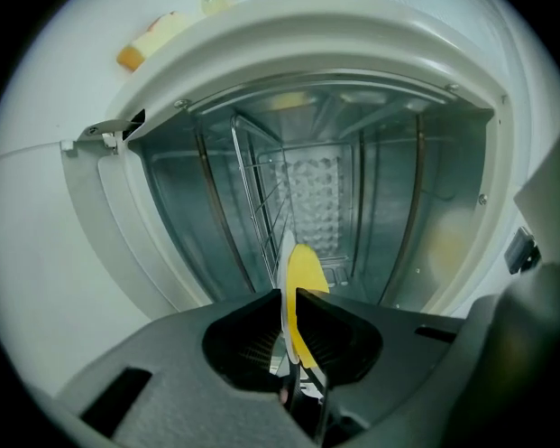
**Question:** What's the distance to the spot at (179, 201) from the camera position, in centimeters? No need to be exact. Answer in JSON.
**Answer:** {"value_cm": 9}

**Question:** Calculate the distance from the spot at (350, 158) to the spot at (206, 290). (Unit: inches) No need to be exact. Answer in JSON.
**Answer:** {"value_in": 11}

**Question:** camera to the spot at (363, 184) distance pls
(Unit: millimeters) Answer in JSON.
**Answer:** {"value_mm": 206}

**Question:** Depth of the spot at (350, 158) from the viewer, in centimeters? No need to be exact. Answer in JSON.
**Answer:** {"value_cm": 22}

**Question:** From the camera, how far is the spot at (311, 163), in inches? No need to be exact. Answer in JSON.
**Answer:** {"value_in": 9}

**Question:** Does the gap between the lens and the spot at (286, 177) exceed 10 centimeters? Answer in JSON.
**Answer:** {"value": true}

